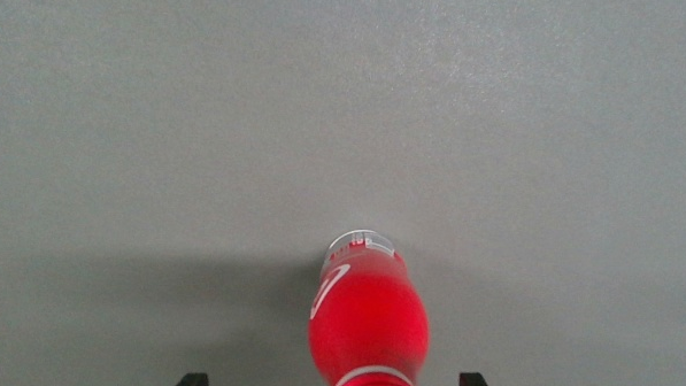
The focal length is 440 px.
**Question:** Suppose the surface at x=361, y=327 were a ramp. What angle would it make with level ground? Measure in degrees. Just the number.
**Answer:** 76

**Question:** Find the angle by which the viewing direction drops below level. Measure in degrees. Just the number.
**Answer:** 86

